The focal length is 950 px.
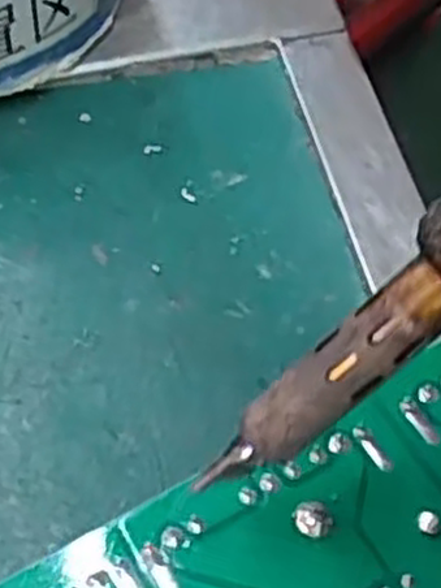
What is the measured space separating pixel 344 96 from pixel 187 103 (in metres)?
0.05

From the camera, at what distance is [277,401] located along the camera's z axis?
0.16 meters

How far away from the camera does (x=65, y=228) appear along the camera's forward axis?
0.28 meters

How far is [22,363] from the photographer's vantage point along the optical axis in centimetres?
25.6

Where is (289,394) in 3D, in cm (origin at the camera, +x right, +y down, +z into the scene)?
(1.1, 1.7, 16.0)

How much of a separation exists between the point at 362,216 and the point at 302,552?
4.86 inches

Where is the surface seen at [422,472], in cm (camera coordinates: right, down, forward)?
(4.1, 3.6, 19.5)

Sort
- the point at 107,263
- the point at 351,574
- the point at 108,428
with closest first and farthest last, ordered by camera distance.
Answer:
1. the point at 351,574
2. the point at 108,428
3. the point at 107,263

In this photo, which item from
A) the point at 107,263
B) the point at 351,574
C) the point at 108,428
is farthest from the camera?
the point at 107,263

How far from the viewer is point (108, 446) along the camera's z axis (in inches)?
9.75

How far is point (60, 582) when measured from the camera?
0.18 m

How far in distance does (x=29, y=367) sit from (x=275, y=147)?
0.10 meters

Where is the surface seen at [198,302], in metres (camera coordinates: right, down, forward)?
(-0.006, 0.003, 0.270)

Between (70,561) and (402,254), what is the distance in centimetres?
14.0

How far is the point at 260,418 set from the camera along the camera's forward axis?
0.532 ft

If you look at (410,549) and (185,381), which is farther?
(185,381)

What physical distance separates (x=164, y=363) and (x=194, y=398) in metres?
0.01

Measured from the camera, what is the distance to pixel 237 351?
26.3 cm

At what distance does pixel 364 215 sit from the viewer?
0.924 ft

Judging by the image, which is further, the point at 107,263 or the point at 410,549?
the point at 107,263

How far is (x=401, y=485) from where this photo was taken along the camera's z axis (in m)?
0.19

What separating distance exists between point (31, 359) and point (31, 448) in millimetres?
26
